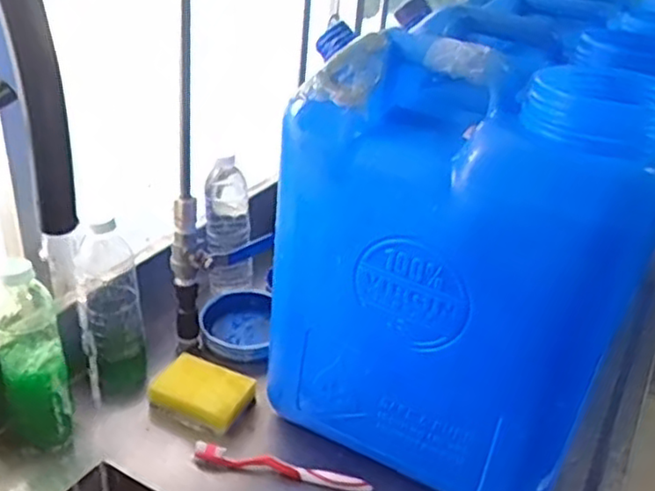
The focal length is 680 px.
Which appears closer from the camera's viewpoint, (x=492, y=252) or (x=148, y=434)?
(x=492, y=252)

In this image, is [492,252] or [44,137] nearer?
[44,137]

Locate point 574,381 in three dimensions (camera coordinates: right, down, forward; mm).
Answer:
(208, 115, 571)

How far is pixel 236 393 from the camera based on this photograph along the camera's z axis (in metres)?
0.761

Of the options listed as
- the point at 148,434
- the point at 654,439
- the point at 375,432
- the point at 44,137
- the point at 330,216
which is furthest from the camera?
the point at 654,439

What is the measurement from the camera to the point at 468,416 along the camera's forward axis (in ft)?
1.994

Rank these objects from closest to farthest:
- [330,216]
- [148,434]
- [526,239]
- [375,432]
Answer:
1. [526,239]
2. [330,216]
3. [375,432]
4. [148,434]

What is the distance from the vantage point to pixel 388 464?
2.264 ft

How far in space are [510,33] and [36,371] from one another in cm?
59.3

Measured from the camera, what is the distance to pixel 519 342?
1.839 ft

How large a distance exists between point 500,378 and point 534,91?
0.236 m

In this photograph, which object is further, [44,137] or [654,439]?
[654,439]

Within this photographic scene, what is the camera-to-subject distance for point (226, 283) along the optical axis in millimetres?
998

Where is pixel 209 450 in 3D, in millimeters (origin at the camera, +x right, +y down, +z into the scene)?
(-122, 212, 701)

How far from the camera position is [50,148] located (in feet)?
1.100

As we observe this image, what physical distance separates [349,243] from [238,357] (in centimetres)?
31.6

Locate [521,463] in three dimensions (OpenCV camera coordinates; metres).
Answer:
(0.172, 0.192, 0.597)

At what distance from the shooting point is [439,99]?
2.094ft

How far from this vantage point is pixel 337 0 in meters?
1.278

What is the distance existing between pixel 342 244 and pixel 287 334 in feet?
0.492

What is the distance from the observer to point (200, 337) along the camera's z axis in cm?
85.8

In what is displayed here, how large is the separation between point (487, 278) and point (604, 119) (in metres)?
0.145

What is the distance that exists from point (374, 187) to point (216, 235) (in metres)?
0.408
